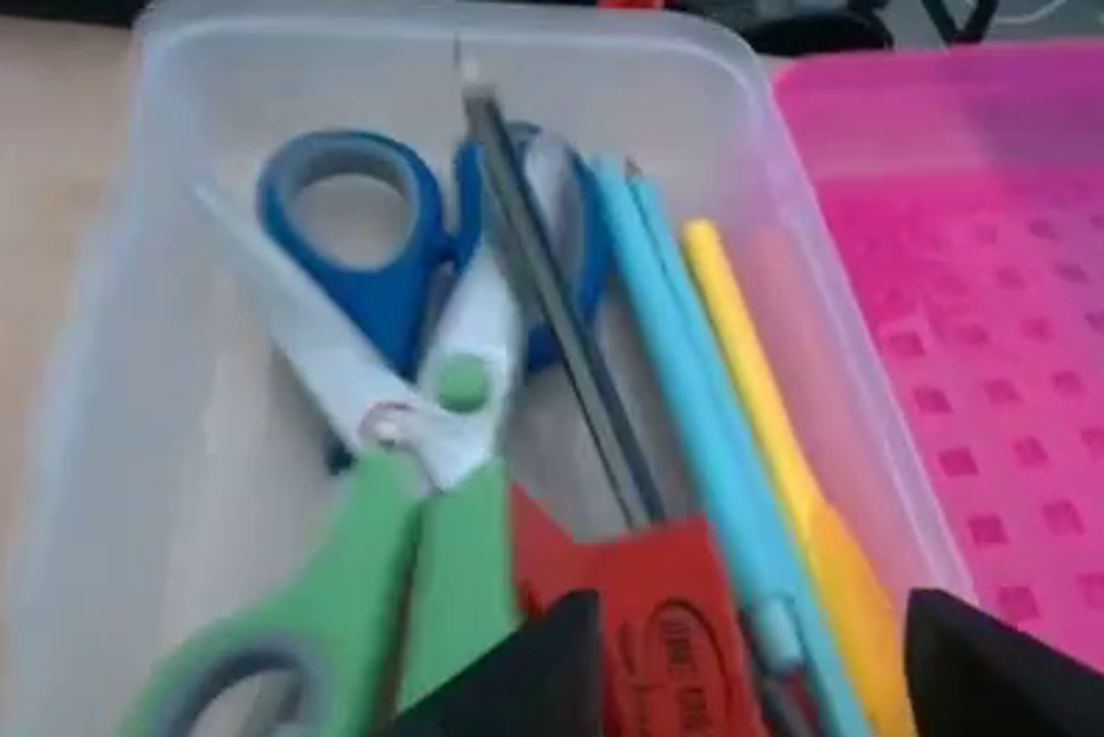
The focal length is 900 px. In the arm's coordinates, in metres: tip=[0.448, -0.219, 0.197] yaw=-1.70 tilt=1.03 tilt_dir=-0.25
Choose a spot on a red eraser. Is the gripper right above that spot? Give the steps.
Red eraser: pixel (685, 693)
Going straight down, the gripper lands at: (704, 701)
Error right in the image ≈ -0.002 m
Error up in the image ≈ 0.001 m
Image right, in the arm's axes = (cos(yaw), sin(yaw)) = (cos(-1.70), sin(-1.70)) = (-0.129, -0.992)
Image up, in the arm's axes = (-sin(yaw), cos(yaw)) = (0.992, -0.129)
Move = error right × image right + error up × image up = -0.002 × (-0.129, -0.992) + 0.001 × (0.992, -0.129) = (0.001, 0.002) m
Target = tip + move = (0.448, -0.219) + (0.001, 0.002) = (0.449, -0.217) m
Distance to move = √(0.001² + 0.002²) = 0.002 m
Lined up (within 0.02 m)? 0.002 < 0.02, so yes
